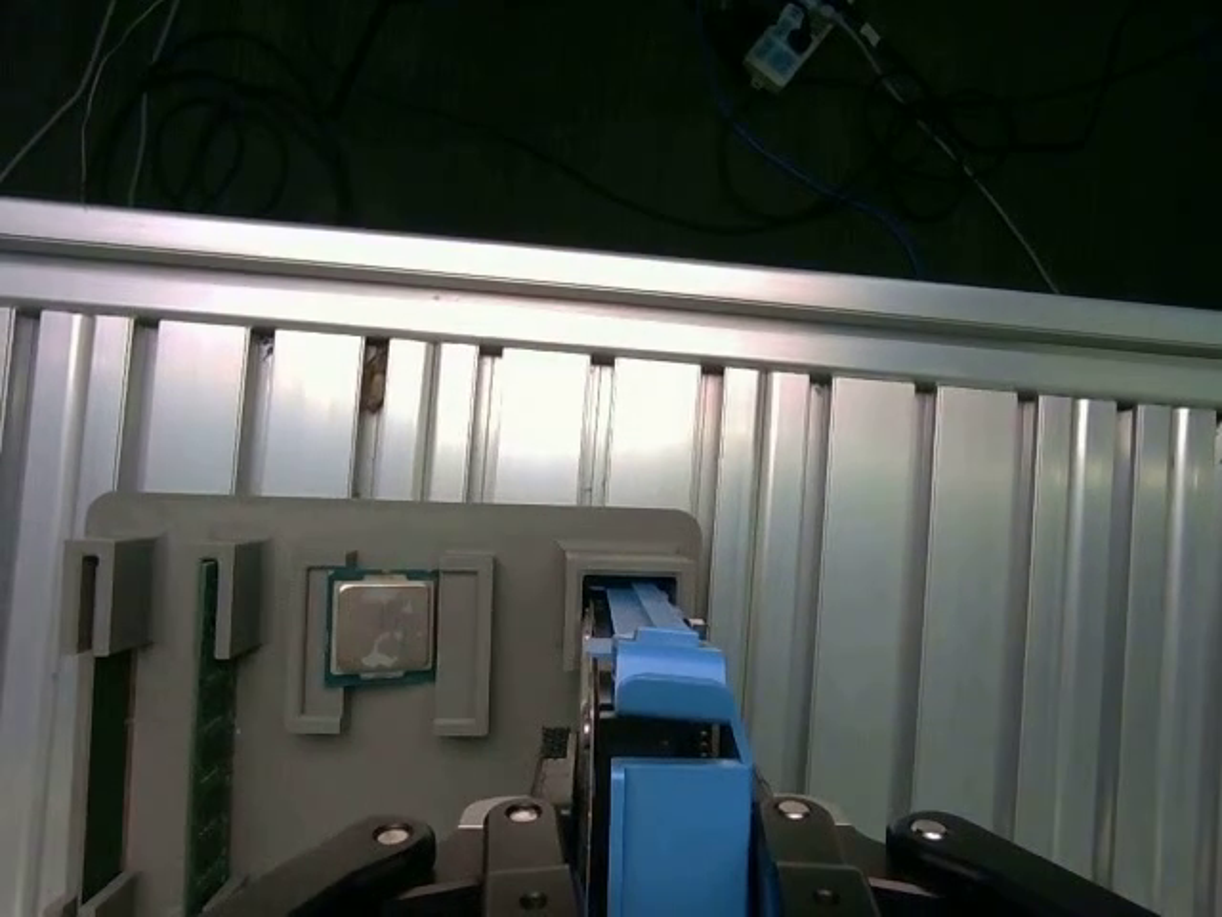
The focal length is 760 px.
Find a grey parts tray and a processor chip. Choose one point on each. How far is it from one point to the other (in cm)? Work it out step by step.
Grey parts tray: at (249, 759), depth ~ 24.8 cm
Processor chip: at (379, 621), depth ~ 24.4 cm
Gap across the image ~ 6.5 cm
Depth gap = 24.8 - 24.4 = 0.4 cm
Total distance = sqrt(gap across the image**2 + depth gap**2) = sqrt(6.5**2 + 0.4**2) = 6.5 cm
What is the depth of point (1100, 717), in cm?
27.5
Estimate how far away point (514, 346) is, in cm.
26.8
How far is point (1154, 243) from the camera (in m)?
1.134
